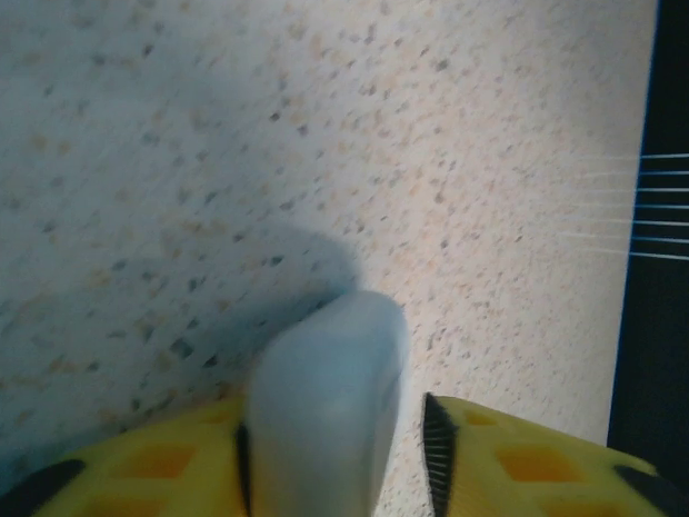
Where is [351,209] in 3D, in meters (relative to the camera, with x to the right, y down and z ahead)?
(0.002, -0.013, 0.118)

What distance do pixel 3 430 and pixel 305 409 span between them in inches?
1.80

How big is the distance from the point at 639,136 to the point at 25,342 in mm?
510

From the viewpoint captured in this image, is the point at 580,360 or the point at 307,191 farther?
the point at 580,360

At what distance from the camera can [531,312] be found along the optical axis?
0.24 metres

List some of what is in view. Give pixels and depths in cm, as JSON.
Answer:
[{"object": "charging case", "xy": [323, 415], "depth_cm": 6.6}]

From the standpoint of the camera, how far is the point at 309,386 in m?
0.07

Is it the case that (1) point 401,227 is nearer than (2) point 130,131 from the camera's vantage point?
No

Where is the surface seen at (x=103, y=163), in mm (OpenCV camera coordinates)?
(-40, -16, 71)

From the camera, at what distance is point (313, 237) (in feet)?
0.36

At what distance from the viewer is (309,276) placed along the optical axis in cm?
10.9

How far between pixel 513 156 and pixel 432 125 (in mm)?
72

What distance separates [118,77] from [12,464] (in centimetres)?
6.4

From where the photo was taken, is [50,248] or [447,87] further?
[447,87]

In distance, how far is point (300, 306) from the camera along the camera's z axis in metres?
0.11

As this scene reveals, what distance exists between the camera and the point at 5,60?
6.0 cm

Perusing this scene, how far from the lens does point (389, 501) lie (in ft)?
0.49

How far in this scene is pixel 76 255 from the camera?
0.07 metres
